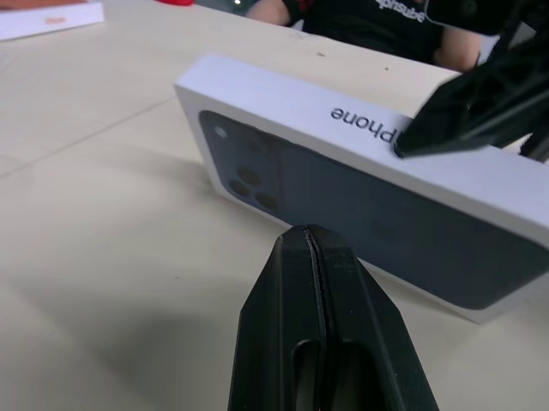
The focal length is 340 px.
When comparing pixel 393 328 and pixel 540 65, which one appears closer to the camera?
pixel 393 328

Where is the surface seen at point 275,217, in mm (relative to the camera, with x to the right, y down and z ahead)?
(0, 6, 194)

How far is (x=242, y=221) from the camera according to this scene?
0.684ft

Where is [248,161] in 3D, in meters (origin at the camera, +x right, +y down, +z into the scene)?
(-0.013, -0.022, 0.162)

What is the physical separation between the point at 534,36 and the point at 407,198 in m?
0.074

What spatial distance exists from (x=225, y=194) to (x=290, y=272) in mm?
146

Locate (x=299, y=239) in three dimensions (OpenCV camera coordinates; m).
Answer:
(0.006, 0.008, 0.081)

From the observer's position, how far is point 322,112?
0.453 feet

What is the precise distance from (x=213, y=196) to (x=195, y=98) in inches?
3.35

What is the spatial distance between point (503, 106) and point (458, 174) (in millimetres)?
25

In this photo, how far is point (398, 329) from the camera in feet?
0.201

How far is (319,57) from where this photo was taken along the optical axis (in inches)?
19.84

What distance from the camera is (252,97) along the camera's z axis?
139mm

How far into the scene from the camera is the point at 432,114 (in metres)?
0.122

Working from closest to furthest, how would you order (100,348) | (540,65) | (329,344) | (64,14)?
(329,344)
(540,65)
(100,348)
(64,14)

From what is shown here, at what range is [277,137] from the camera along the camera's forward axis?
14.0cm

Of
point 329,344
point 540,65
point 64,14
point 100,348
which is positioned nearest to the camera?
point 329,344

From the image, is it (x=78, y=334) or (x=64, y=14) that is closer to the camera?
(x=78, y=334)

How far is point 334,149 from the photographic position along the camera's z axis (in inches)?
5.21

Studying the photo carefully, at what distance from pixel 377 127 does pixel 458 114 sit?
29 mm

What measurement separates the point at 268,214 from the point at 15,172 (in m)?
0.171

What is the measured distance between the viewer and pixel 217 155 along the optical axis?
0.174 m

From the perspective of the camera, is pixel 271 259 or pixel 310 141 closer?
pixel 271 259
